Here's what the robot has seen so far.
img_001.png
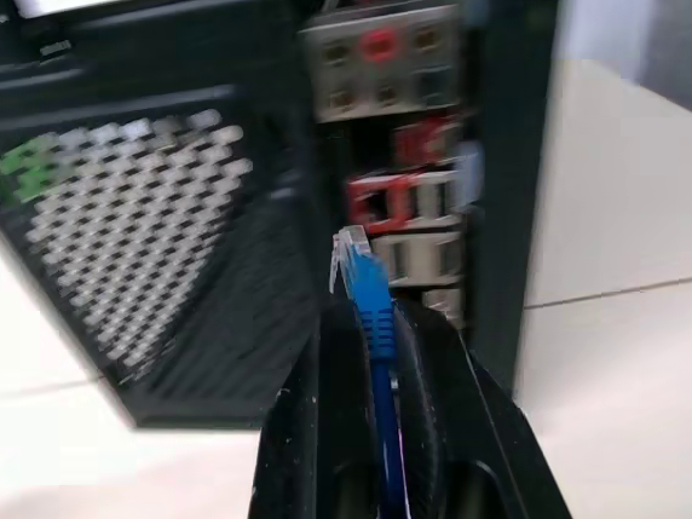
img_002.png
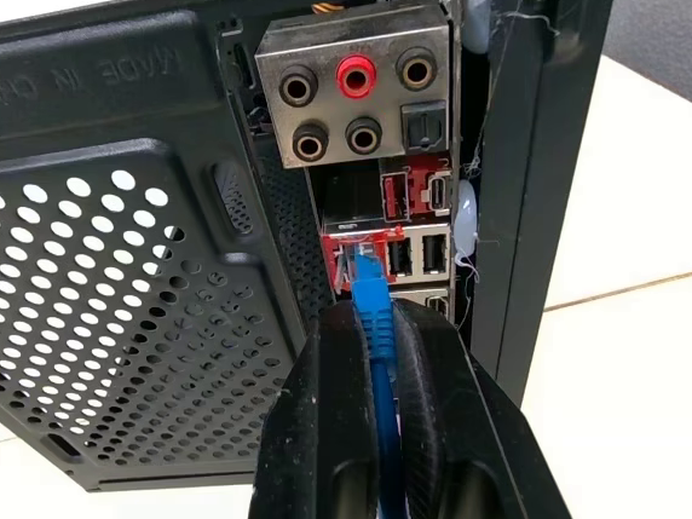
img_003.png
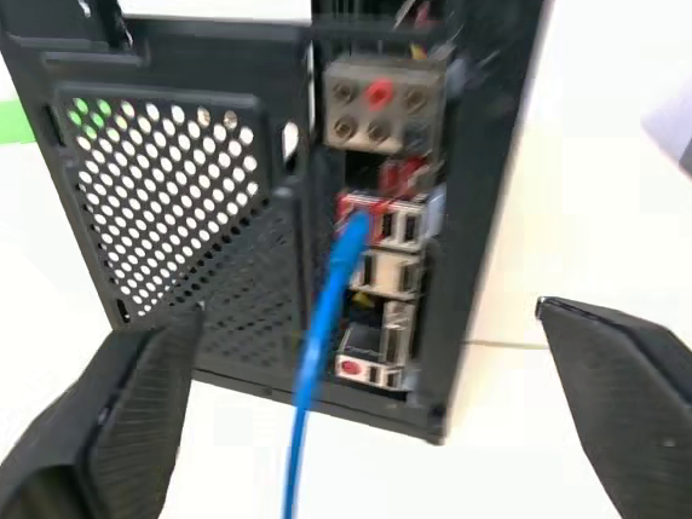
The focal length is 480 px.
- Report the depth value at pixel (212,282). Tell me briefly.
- In camera coordinates, pixel (212,282) has a depth of 207mm.
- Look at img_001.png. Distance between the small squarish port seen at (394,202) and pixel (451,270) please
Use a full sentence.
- The small squarish port seen at (394,202) and pixel (451,270) are 32mm apart.
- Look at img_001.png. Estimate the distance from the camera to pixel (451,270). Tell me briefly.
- Measured from the camera, pixel (451,270) is 164mm away.
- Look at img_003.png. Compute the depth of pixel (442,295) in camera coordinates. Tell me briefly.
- The estimated depth of pixel (442,295) from the camera is 185mm.
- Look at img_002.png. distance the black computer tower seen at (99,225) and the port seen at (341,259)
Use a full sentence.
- A string stretched from the black computer tower seen at (99,225) to the port seen at (341,259) would measure 59mm.
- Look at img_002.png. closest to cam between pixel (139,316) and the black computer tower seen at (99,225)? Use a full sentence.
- Of pixel (139,316) and the black computer tower seen at (99,225), the lower depth value goes to the black computer tower seen at (99,225).
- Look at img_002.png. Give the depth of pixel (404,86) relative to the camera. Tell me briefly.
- The camera sees pixel (404,86) at a depth of 93mm.
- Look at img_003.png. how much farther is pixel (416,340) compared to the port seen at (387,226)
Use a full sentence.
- The extra depth of pixel (416,340) over the port seen at (387,226) is 30mm.
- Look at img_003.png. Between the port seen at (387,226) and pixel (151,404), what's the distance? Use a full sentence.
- Pixel (151,404) lies at a distance from the port seen at (387,226) of about 118mm.
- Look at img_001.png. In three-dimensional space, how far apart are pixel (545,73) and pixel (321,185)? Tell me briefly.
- Measured point to point, pixel (545,73) and pixel (321,185) are 67mm apart.
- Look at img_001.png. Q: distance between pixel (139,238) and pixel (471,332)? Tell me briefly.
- As the crow flies, pixel (139,238) to pixel (471,332) is 124mm.
